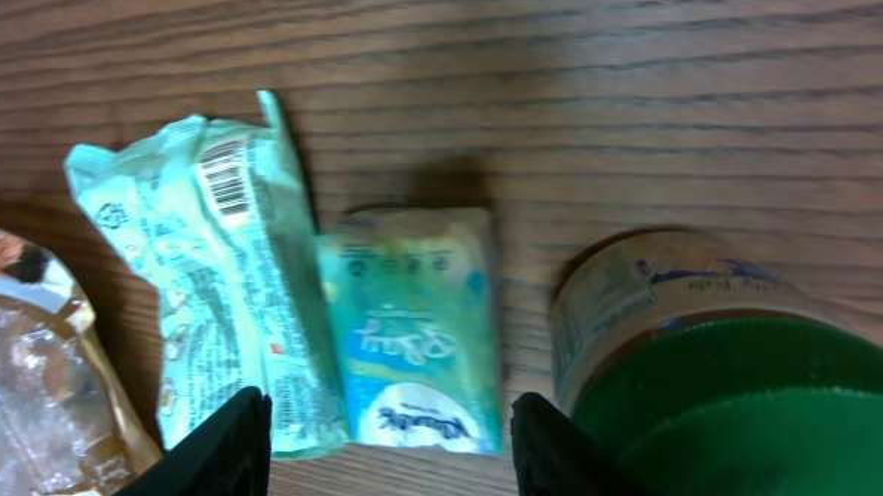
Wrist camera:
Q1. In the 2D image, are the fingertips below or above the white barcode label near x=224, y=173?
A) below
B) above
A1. A

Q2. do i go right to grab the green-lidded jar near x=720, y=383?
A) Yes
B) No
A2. A

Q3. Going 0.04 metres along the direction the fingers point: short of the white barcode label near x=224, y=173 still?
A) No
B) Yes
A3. B

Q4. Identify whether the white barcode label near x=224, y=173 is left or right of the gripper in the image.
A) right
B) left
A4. B

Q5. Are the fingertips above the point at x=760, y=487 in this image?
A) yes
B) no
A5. A

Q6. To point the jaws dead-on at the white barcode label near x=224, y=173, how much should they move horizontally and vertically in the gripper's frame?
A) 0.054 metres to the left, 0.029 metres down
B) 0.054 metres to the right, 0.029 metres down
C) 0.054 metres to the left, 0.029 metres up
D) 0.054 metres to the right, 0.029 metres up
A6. C

